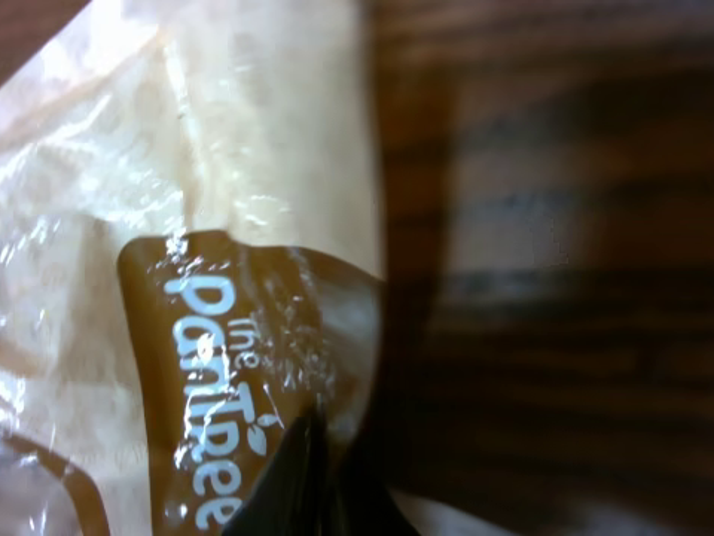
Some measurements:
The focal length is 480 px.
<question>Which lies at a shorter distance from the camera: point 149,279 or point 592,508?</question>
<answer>point 592,508</answer>
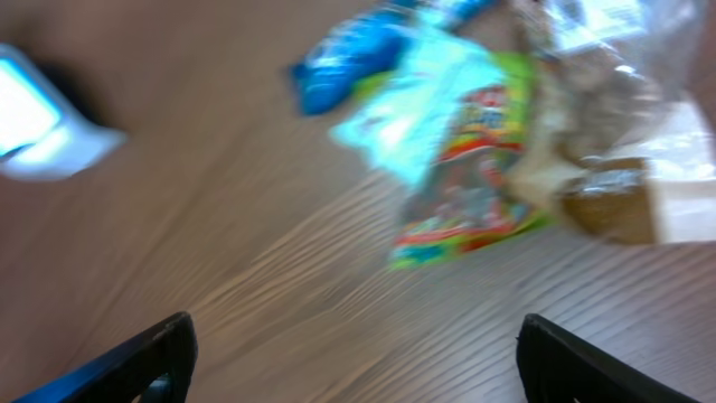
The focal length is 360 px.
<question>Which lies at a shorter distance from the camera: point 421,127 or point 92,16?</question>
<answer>point 421,127</answer>
